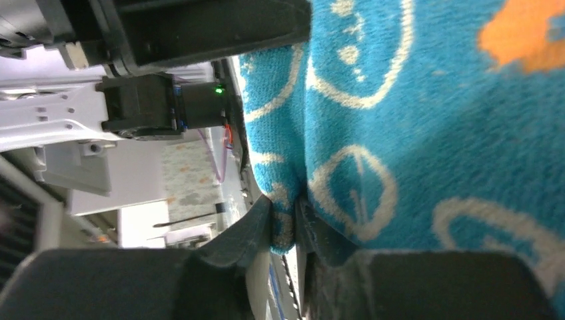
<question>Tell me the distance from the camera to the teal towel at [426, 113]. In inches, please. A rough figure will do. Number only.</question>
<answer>3</answer>
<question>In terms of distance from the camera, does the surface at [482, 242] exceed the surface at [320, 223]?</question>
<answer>No.</answer>
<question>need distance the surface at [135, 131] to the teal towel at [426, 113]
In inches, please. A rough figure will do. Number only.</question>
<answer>14</answer>
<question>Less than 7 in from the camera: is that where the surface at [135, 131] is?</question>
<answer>No.</answer>
